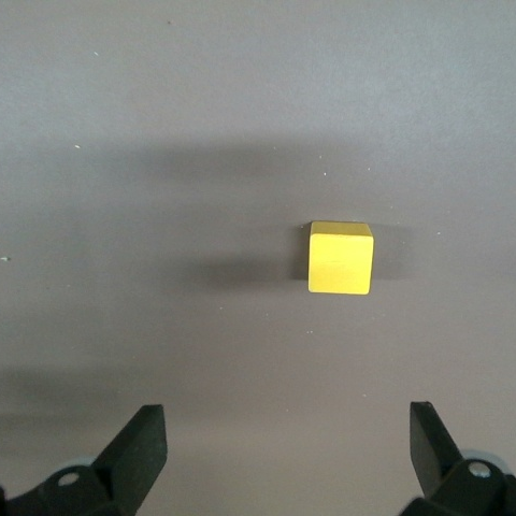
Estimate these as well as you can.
In the left-right direction, how far is the block at x=341, y=258 from the fingers in cm? Leave out the unit. Positive means left. -3.3
Depth of the block at x=341, y=258 from the viewer in cm? Leave out the unit. 33.4
